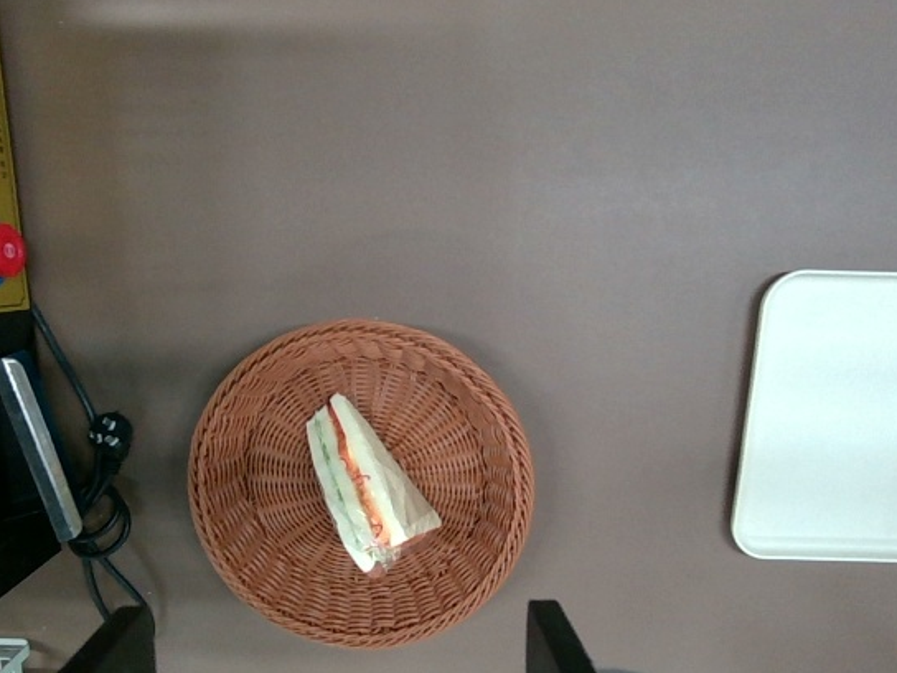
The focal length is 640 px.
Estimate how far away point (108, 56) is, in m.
0.526
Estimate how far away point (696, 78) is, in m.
0.521
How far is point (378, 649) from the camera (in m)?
0.575
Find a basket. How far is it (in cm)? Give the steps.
Position in the image: (469, 571)
Opposite edges: (187, 484), (533, 484)
Size in the image = 533 - 187 = 346 px
Real size ≈ 29.3 cm
Depth = focal length · real size / size in the image = 640 · 29.3 / 346 = 54.2 cm
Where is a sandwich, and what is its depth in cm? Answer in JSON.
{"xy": [366, 485], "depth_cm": 49.8}
